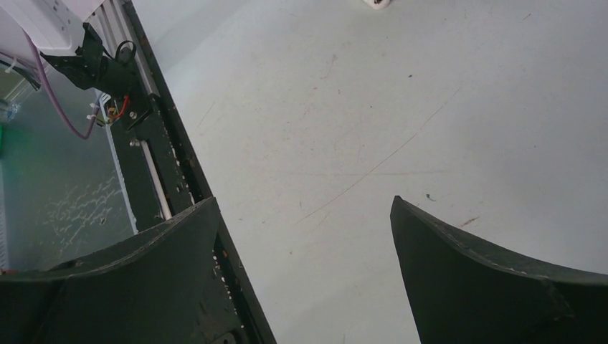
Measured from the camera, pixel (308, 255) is 389mm away.
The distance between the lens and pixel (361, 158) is 393mm.
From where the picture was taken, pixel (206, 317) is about 420mm away.
